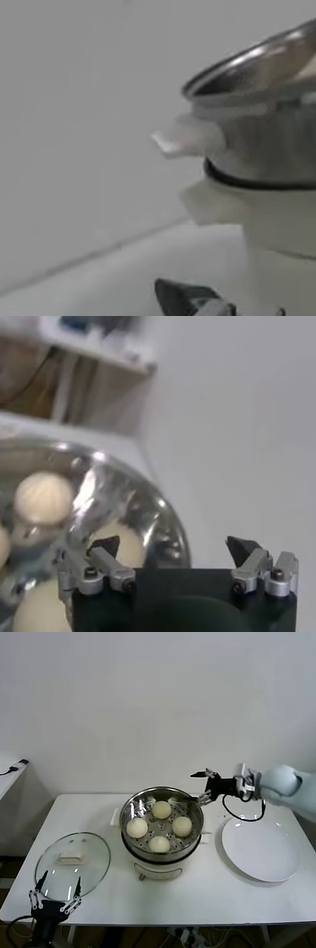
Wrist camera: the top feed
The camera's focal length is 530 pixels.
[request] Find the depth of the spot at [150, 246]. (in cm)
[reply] About 74.2 cm
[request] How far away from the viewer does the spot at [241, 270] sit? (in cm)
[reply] About 60.8 cm
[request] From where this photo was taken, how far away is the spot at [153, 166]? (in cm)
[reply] About 77.4 cm
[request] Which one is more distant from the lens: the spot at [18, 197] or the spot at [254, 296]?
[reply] The spot at [18, 197]
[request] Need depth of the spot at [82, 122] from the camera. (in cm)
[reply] About 73.7 cm
